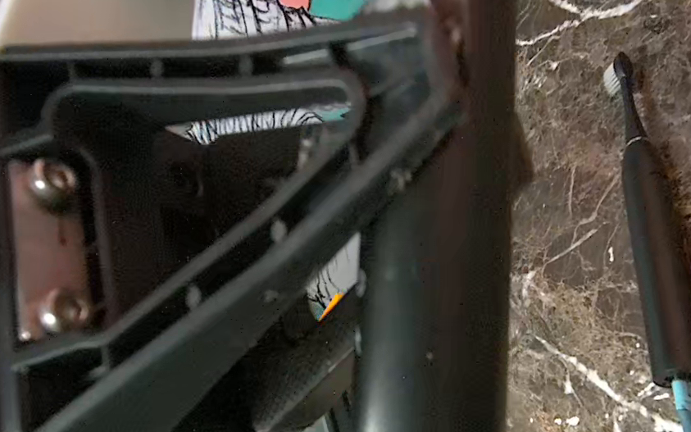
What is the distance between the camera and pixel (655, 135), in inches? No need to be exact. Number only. 12
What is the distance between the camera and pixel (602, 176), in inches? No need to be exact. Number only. 13
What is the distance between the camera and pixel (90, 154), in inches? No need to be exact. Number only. 4
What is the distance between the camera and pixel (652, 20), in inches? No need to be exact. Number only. 14
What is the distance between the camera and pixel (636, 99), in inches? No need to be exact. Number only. 13
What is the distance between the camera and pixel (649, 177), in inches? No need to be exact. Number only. 11
